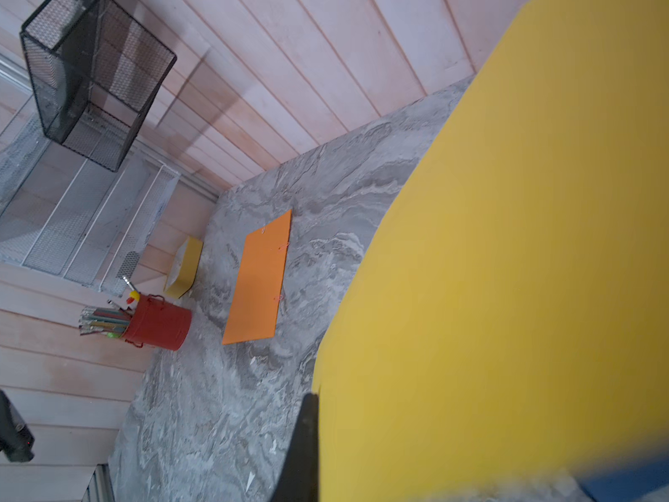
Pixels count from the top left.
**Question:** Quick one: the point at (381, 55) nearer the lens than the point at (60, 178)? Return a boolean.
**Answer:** True

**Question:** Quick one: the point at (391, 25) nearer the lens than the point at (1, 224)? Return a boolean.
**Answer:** True

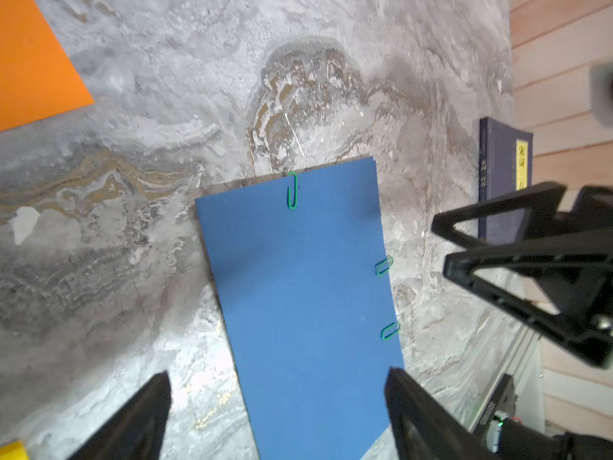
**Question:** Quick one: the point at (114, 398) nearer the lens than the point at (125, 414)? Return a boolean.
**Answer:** False

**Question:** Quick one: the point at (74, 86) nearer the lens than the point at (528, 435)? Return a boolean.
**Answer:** True

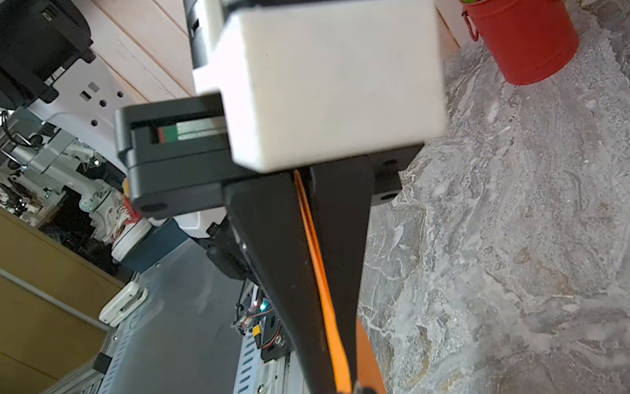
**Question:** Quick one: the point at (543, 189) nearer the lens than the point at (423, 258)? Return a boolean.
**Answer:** True

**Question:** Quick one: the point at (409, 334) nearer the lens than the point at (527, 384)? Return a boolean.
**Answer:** False

